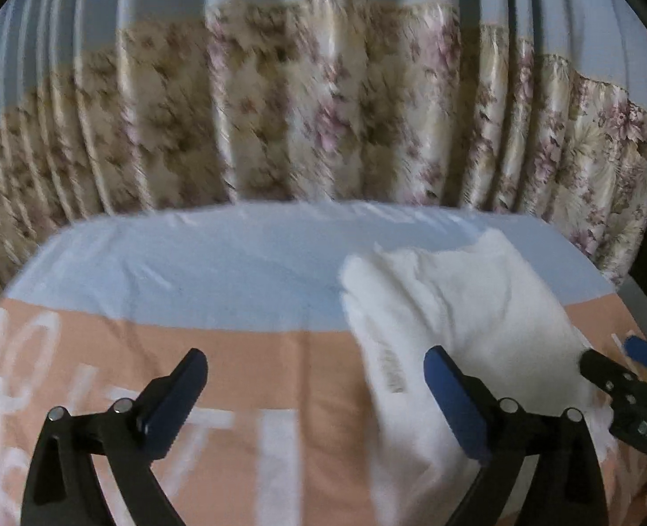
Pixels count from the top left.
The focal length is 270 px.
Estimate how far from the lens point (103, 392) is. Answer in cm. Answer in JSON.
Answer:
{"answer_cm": 15.8}
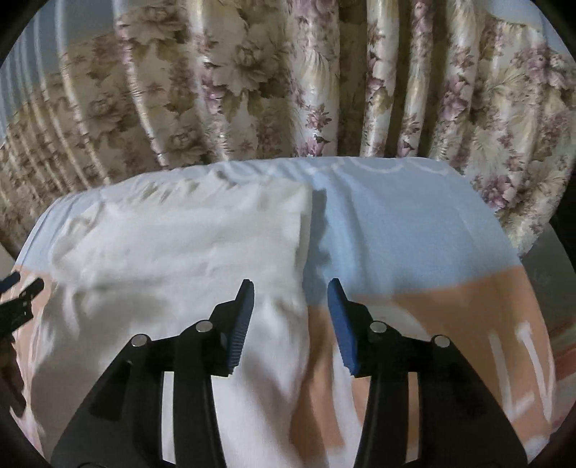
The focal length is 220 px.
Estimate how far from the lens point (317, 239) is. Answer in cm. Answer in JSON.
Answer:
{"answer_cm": 22.5}
